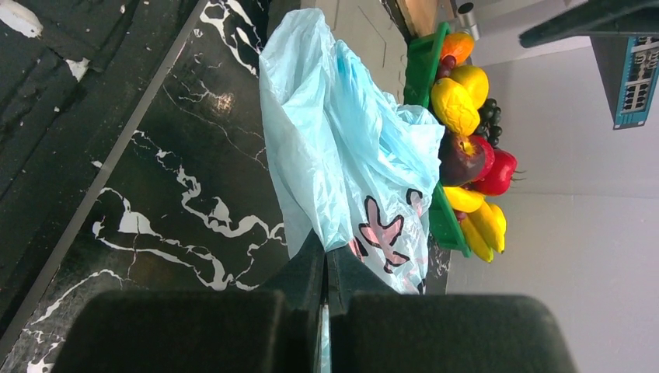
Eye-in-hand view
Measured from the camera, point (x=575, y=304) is 61.1 cm away.
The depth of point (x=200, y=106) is 23.6 cm.
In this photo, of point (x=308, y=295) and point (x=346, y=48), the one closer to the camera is point (x=308, y=295).
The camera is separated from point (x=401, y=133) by 17.9 cm.
